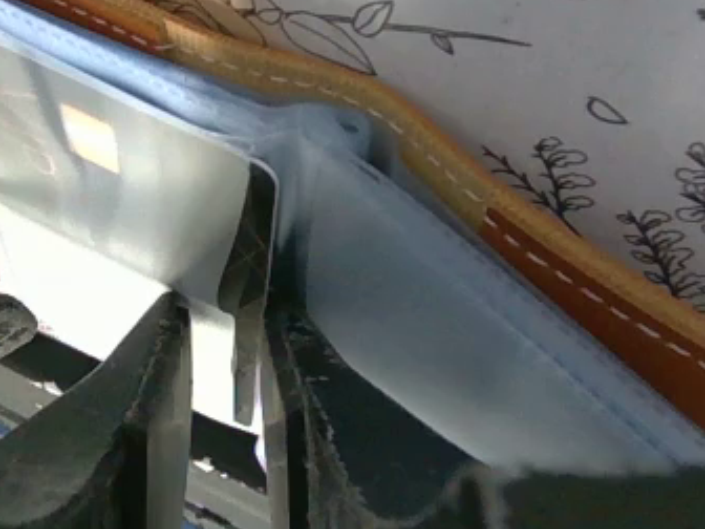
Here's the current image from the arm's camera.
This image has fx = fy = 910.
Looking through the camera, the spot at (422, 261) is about 10.5 centimetres away.
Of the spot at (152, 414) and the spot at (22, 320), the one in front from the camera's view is the spot at (152, 414).
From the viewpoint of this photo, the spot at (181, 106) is 10.6 centimetres away.
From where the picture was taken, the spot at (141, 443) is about 8.7 centimetres away.
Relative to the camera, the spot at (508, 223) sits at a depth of 10.6 centimetres.
